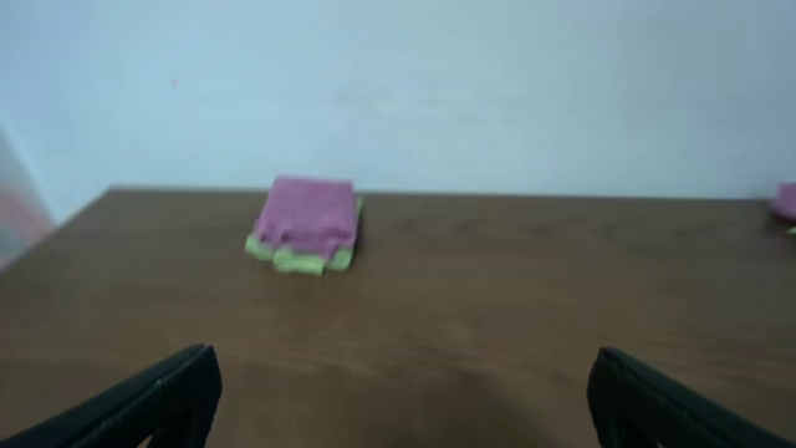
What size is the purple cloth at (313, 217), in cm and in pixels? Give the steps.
Physical span: about 11.6 cm
Opposite edges: (262, 214), (356, 221)
Apparent span = sqrt((356 - 262)^2 + (221 - 214)^2) = 94 px
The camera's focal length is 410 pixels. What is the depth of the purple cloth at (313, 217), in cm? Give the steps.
Distance from the camera = focal length * physical span / apparent span = 410 * 11.6 / 94 = 50.6 cm
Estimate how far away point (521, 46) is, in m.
0.580
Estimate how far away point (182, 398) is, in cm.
8.0
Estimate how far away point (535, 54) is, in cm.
58.5
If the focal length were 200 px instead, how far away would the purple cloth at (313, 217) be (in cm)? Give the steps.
Distance from the camera = focal length * physical span / apparent span = 200 * 11.6 / 94 = 24.7 cm
